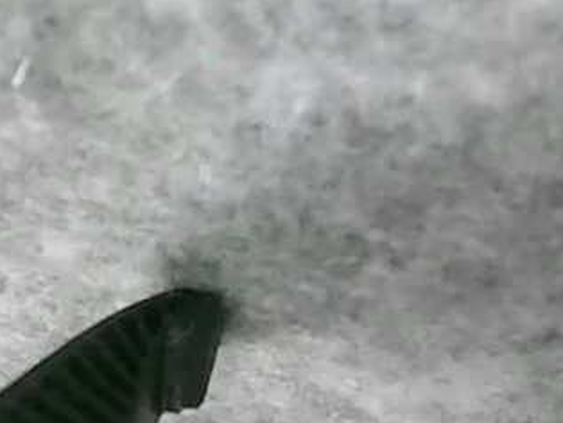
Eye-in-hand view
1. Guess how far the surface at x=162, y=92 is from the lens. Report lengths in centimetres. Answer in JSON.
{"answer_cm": 8.3}
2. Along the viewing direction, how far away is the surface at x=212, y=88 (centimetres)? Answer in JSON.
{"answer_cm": 8.1}
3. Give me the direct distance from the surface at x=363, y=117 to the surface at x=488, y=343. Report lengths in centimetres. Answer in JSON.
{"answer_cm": 4.1}
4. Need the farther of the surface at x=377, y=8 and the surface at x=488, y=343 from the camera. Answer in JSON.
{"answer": "surface at x=488, y=343"}
